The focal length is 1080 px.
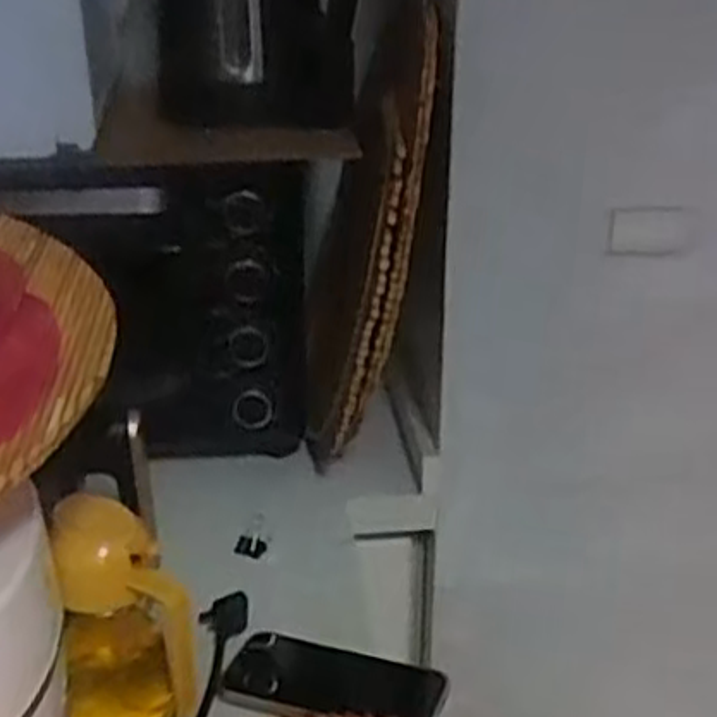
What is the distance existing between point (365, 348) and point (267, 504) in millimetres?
252

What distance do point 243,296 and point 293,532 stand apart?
24.7 centimetres

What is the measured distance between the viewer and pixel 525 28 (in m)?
0.62

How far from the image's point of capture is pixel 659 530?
1.13m

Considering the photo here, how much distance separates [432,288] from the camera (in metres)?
1.15

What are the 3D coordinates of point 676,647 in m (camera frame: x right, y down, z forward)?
(0.360, 0.327, 1.202)

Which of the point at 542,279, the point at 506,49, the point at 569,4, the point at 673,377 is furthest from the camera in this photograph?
the point at 673,377

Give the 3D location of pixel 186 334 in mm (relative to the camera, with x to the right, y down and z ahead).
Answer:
(-175, -24, 1104)

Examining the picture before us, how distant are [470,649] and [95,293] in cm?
72.2

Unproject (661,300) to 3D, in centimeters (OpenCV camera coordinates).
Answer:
(26.7, -5.2, 94.8)

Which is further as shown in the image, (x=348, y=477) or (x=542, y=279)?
(x=348, y=477)

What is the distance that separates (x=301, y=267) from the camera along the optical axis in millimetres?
1052

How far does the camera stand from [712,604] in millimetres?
1188

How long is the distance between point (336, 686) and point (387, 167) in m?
0.58

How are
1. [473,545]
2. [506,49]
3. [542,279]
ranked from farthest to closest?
[473,545]
[542,279]
[506,49]

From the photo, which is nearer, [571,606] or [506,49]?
[506,49]

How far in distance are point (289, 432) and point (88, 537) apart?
48.7cm

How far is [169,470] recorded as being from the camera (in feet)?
3.64

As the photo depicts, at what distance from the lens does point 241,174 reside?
39.30 inches

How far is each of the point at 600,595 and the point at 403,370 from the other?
337 mm

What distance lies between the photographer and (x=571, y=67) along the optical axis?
0.67 metres

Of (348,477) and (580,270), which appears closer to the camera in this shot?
(580,270)

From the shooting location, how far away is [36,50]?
32.29 inches
